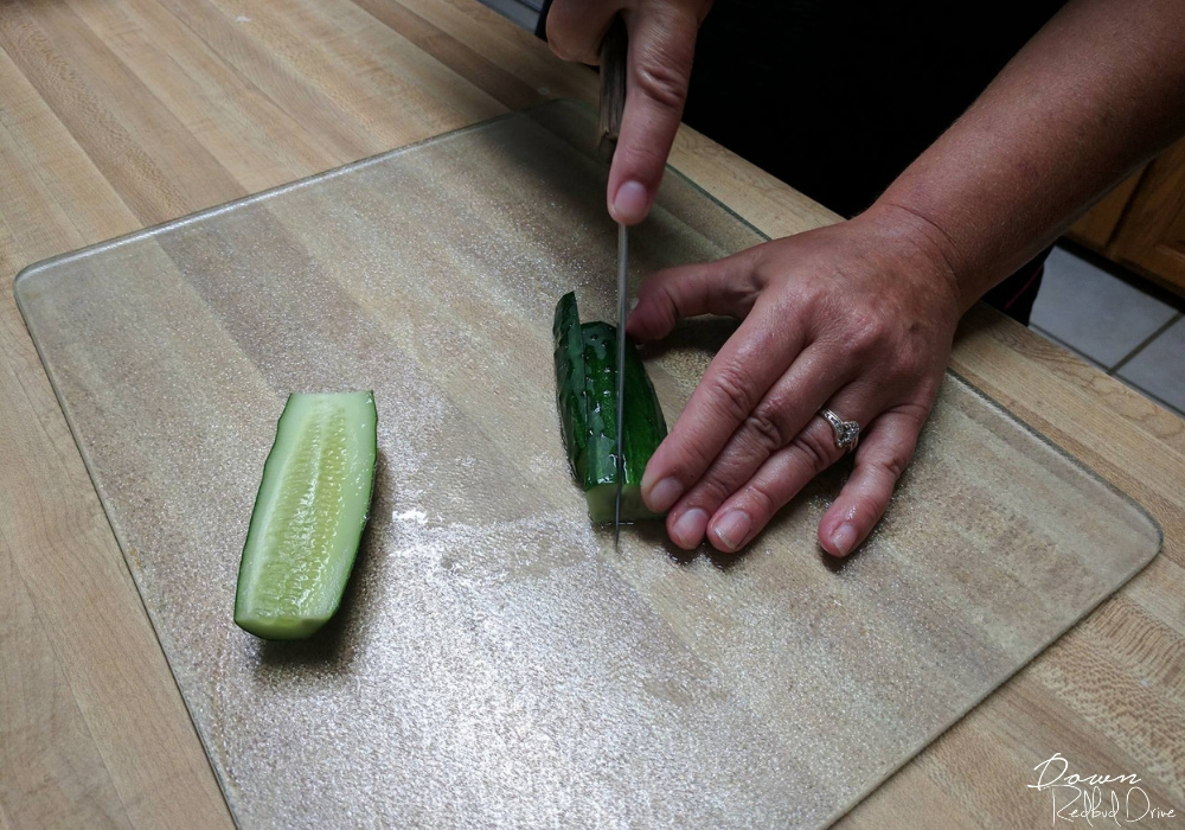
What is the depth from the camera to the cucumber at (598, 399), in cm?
35.0
